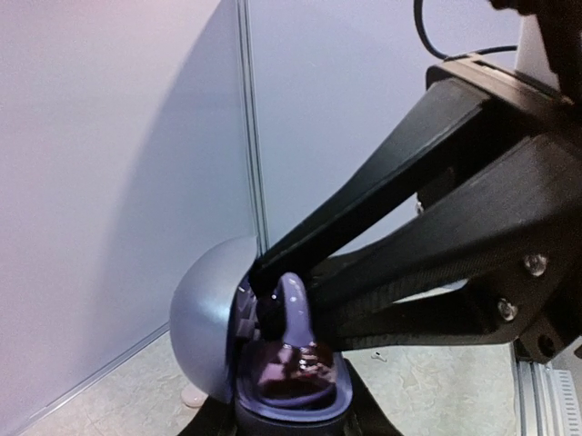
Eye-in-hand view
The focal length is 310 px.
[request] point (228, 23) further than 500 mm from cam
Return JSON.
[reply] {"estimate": true}
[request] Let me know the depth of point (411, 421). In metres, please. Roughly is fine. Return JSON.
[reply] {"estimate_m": 0.37}
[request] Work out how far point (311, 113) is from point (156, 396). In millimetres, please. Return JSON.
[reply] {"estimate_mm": 764}
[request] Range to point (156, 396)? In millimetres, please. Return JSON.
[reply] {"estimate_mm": 446}
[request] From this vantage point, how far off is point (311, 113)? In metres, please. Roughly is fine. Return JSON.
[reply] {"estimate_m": 0.82}
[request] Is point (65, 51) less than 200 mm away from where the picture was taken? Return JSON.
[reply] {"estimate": false}
